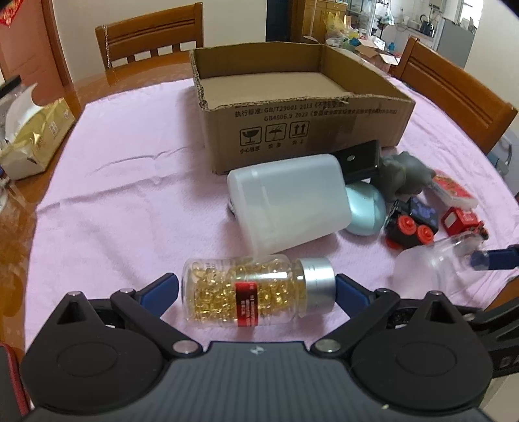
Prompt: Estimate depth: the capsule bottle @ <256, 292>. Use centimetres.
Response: 12.1

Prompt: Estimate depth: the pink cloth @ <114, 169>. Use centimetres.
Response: 24.1

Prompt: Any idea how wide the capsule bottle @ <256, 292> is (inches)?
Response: 1.5

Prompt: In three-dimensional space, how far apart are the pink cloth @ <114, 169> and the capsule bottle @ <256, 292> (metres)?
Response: 0.224

